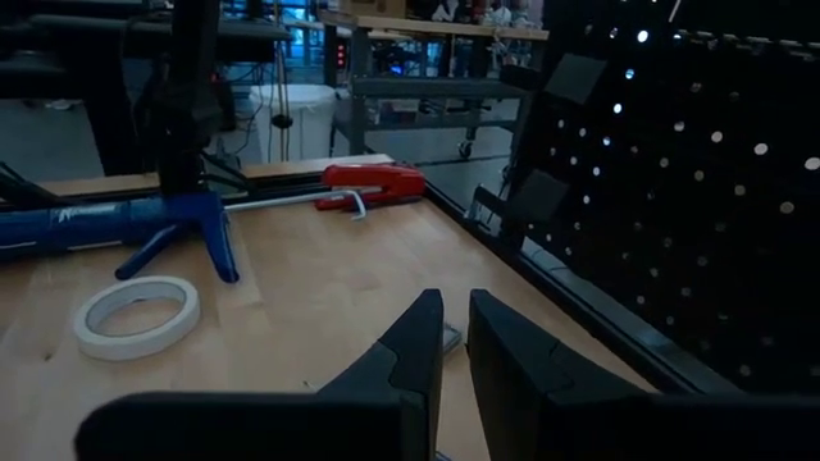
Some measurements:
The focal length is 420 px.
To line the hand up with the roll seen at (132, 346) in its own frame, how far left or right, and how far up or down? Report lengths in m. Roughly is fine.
left by 0.25 m and down by 0.16 m

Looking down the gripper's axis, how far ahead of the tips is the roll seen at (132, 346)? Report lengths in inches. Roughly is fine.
about 8 in

